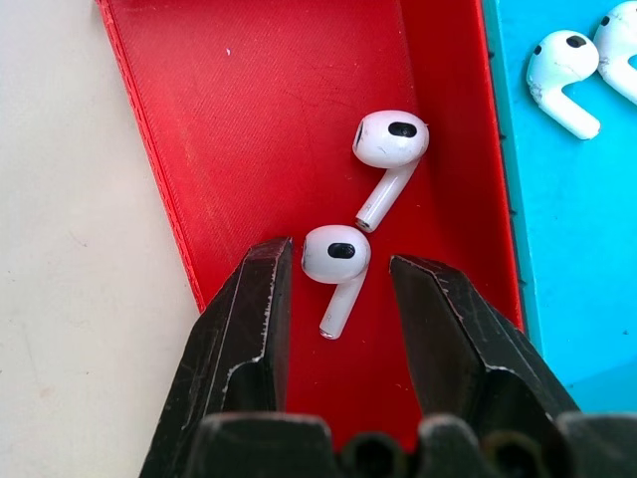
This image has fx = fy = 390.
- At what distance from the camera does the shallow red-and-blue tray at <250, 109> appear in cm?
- Approximately 10.0 cm.
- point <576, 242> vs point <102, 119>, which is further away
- Point <576, 242>, I'd say.
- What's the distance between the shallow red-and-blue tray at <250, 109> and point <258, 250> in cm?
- 3.7 cm
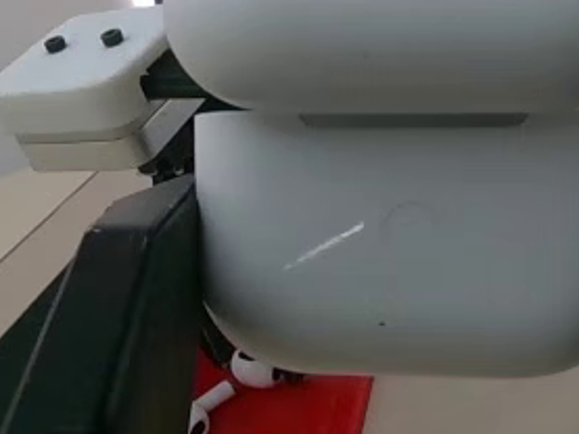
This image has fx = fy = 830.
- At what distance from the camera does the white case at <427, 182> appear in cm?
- Approximately 8.4 cm.
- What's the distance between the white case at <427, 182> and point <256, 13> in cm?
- 2.5 cm
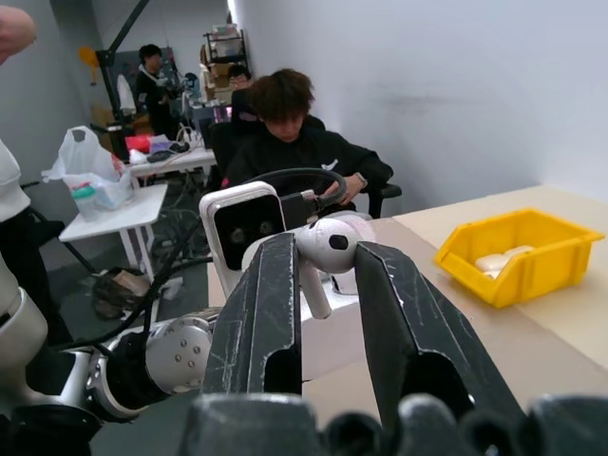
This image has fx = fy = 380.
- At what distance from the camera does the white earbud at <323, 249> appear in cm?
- Approximately 9.9 cm.
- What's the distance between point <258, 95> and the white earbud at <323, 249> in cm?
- 107.4 cm
